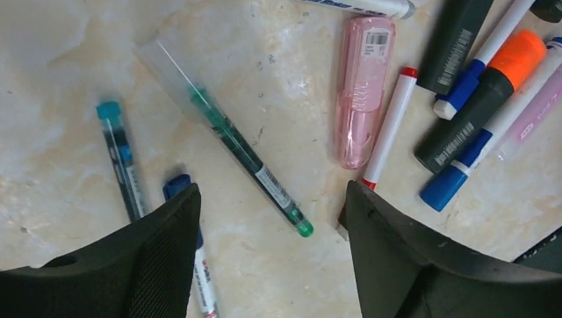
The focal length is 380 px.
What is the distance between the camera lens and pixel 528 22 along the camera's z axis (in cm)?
24.6

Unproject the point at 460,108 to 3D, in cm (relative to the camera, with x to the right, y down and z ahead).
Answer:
(11.2, -3.2, 23.6)

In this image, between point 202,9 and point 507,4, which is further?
point 507,4

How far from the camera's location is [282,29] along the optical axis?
7.33 inches

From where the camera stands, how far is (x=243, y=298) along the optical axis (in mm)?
242

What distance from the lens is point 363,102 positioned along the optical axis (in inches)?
8.07

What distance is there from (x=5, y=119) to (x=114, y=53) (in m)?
0.053

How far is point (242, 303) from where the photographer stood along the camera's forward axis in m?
0.243

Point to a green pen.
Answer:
[248,155]

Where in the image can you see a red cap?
[370,184]

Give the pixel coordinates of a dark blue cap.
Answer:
[178, 186]

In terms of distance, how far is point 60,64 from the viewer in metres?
0.156

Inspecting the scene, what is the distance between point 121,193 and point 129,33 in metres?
0.077

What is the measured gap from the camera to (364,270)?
119 millimetres

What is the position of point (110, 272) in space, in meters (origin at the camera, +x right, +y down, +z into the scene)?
(-0.030, 0.020, 0.067)

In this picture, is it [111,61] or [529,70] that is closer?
[111,61]

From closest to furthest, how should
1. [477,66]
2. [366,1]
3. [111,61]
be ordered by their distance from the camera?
1. [111,61]
2. [366,1]
3. [477,66]

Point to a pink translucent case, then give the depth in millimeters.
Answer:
[365,89], 202 millimeters

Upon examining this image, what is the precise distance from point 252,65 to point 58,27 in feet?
0.281

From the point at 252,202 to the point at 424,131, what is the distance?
0.399 ft

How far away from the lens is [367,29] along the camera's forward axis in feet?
0.620
